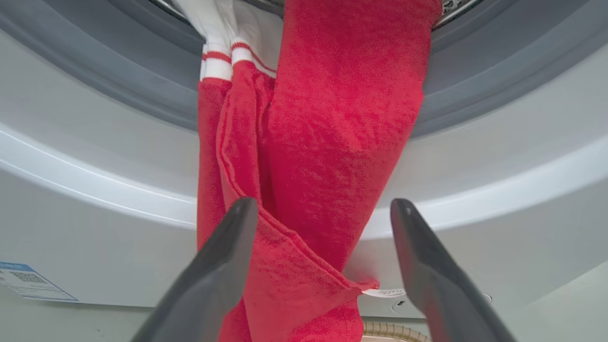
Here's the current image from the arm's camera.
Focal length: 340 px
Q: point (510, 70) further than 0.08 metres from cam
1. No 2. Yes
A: 2
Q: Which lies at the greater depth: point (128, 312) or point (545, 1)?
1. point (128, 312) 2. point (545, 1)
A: 1
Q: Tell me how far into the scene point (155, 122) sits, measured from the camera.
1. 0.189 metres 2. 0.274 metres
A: 1
